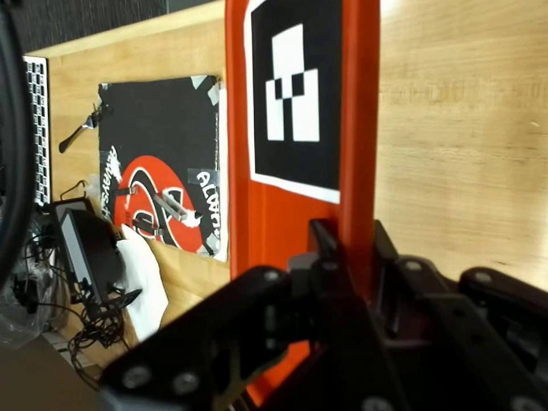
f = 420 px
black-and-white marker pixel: 297,96
